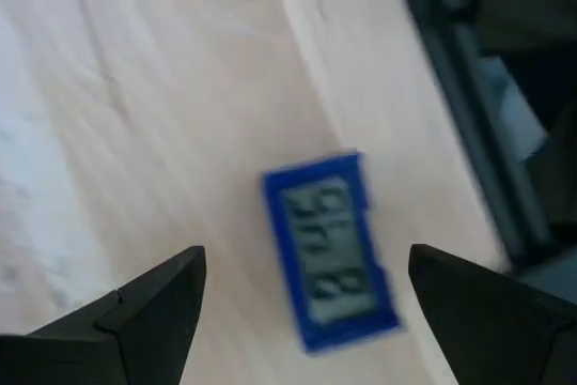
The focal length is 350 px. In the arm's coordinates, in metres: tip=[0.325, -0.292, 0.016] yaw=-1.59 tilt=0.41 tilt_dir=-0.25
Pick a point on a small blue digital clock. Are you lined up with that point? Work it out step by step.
Small blue digital clock: at (315, 191)
Where the gripper would land: (299, 252)
Error right in the picture: about 0.006 m
Error up in the picture: about 0.021 m
Picture right, in the arm's axes = (cos(yaw), sin(yaw)) = (cos(-1.59), sin(-1.59)) = (-0.019, -1.000)
Picture up, in the arm's axes = (-sin(yaw), cos(yaw)) = (1.000, -0.019)
Move = error right * picture right + error up * picture up = 0.006 * (-0.019, -1.000) + 0.021 * (1.000, -0.019) = (0.021, -0.006) m
Target = tip + move = (0.325, -0.292) + (0.021, -0.006) = (0.346, -0.298) m
Length of the move = sqrt(0.021^2 + (-0.006)^2) = 0.022 m
Lined up (within 0.02 m)? 0.022 >= 0.02, so no
